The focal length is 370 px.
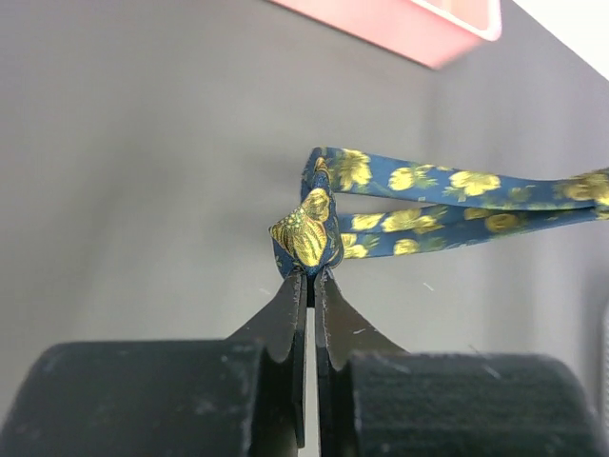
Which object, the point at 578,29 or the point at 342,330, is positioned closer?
the point at 342,330

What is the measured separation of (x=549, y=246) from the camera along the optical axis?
53.5 cm

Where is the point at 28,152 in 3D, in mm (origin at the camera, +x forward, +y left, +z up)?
(270, 207, 56)

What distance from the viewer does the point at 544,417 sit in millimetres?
30

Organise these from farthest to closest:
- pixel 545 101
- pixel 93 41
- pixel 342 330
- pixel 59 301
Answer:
1. pixel 545 101
2. pixel 93 41
3. pixel 59 301
4. pixel 342 330

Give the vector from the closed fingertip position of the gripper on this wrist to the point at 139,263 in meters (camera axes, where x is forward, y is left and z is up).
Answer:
(0.141, 0.135, -0.008)

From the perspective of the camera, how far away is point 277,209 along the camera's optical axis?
0.35 m

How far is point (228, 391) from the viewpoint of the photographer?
32 mm

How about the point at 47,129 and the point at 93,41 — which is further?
the point at 93,41

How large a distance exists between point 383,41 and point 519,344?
411 millimetres

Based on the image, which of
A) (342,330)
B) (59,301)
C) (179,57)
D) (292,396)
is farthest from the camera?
(179,57)

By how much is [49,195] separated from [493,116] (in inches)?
21.21

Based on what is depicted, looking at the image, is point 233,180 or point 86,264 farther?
point 233,180

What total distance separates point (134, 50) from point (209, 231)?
0.552 ft

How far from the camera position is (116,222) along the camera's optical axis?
0.946ft

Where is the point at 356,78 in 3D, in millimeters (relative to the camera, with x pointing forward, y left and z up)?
(423, -54, 172)

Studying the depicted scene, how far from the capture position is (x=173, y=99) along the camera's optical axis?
1.064 feet

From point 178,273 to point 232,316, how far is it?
58 millimetres

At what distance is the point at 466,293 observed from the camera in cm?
44.4

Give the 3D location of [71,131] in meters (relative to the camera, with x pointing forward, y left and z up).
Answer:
(0.285, 0.184, 0.075)

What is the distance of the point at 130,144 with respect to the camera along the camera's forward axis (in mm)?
302

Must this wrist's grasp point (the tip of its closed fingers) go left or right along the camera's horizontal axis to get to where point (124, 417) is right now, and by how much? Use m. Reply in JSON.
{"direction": "left", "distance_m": 0.016}

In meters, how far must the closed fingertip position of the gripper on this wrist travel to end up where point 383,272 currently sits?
0.26

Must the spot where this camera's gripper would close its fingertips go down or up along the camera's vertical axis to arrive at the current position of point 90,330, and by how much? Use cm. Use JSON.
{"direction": "down", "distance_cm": 5.5}

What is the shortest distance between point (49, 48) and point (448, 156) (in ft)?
1.39

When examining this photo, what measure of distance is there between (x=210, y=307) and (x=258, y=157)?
0.470 feet

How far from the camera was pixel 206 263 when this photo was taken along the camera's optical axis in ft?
1.03
